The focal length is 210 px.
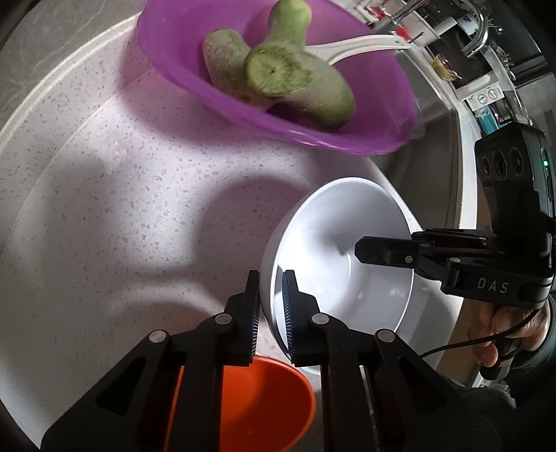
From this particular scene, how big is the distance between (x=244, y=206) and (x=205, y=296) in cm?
6.8

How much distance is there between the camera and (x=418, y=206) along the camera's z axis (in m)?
0.51

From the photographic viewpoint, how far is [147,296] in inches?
4.74

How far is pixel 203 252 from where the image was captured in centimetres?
13.8

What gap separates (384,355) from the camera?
0.179 ft

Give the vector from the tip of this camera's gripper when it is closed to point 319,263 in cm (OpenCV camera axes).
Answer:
(3.3, -1.2, 2.3)

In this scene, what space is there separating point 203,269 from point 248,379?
0.09 m

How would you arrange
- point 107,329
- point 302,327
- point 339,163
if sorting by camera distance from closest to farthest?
point 302,327
point 107,329
point 339,163

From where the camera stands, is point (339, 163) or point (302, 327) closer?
point (302, 327)

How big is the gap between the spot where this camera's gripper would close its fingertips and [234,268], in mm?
32

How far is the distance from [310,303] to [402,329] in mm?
196

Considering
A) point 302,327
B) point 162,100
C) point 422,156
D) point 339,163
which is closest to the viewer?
point 302,327

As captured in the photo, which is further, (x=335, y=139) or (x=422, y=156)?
(x=422, y=156)

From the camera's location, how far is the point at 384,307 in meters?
0.14

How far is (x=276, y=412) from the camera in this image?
12.0 centimetres

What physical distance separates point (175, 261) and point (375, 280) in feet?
0.49

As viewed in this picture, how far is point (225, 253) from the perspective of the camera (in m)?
0.14

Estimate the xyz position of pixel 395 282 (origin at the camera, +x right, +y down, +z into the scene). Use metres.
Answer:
(0.094, 0.039, 0.144)

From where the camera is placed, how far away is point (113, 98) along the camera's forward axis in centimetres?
11.6

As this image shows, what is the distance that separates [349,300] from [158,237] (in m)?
0.15

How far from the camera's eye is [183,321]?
0.419 feet

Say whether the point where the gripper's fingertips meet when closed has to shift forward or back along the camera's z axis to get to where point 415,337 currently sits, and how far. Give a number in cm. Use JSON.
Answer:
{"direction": "forward", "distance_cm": 8.4}

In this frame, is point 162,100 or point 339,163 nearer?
point 162,100

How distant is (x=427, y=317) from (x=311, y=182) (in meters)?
0.25

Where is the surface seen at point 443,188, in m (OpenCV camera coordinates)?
(0.476, -0.120, 0.461)

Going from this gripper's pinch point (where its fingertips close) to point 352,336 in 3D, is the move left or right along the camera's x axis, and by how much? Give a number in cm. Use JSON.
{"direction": "right", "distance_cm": 2.7}

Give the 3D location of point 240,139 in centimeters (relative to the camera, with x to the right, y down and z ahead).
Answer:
(-2.7, -7.2, 15.7)
